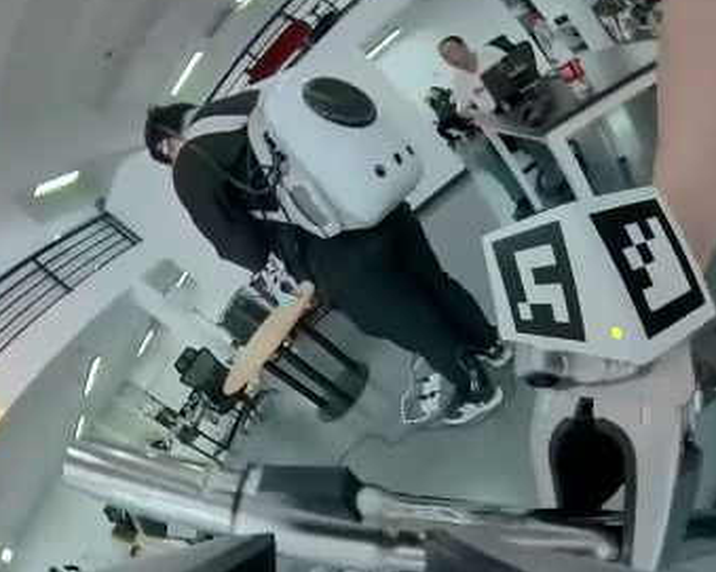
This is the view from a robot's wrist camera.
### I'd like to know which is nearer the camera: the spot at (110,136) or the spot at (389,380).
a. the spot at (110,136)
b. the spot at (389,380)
b. the spot at (389,380)

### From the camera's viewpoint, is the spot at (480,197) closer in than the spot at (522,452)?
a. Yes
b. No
b. No

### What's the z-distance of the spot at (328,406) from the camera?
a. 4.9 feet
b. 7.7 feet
b. 7.7 feet

